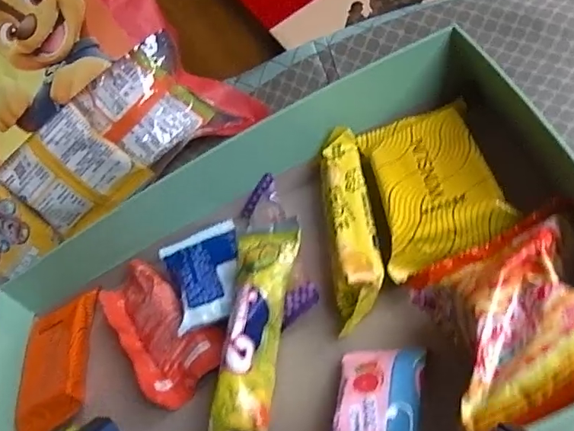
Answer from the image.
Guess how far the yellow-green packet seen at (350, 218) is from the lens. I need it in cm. 29.9 cm.
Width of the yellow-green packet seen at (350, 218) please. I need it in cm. 2.4 cm.
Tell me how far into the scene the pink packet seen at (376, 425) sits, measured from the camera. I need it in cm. 23.2 cm.
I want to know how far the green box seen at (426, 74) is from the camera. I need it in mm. 323 mm.
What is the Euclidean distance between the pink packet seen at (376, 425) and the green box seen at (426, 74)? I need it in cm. 21.4 cm.
